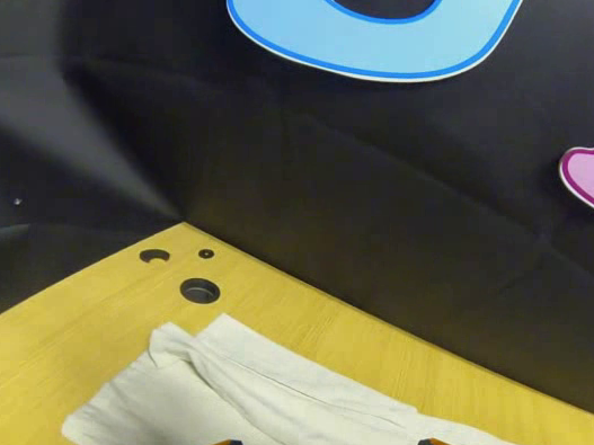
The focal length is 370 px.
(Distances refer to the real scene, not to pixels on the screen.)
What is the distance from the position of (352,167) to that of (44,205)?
0.571m

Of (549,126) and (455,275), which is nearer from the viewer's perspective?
(549,126)

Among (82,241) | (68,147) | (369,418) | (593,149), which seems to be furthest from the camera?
(82,241)

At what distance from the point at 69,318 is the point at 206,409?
20.1cm

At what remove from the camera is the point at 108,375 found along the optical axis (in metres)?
0.290

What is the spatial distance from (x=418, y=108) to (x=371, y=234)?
18.4 centimetres

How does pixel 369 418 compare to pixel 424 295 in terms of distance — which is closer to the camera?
pixel 369 418

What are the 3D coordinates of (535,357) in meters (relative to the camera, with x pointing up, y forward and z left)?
(-0.206, 0.397, -0.340)

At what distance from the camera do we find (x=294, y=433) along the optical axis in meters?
0.283

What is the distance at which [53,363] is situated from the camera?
0.902 feet

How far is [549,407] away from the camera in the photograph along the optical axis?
39.3 cm

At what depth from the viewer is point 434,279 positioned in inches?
16.65

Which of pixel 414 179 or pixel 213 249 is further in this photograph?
pixel 213 249

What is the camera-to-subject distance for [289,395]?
327mm

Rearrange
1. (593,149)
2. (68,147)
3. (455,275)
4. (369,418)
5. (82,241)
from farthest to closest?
(82,241) → (68,147) → (455,275) → (369,418) → (593,149)

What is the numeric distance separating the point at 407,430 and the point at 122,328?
343mm

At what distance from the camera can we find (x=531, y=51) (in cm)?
24.8

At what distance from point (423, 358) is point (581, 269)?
0.260m

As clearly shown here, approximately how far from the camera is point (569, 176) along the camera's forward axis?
276 mm

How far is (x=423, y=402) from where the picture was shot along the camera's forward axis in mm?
365

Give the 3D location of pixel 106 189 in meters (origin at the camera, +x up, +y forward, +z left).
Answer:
(0.080, 0.586, 0.341)

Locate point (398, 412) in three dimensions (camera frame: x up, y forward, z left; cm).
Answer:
(-23.5, 33.3, -11.0)

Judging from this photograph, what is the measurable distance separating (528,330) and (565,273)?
0.116 metres
